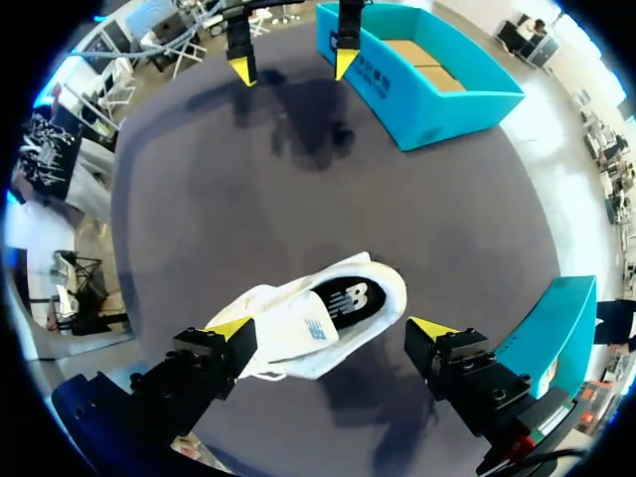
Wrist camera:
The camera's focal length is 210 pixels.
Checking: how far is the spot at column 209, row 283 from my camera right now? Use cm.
28.2 cm
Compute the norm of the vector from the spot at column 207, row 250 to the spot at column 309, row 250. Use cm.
16.5 cm
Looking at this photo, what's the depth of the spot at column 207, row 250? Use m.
0.288 m
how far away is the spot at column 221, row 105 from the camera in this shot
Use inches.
12.8 in
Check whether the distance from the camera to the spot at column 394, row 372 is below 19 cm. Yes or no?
no
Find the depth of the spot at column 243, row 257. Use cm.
28.8 cm
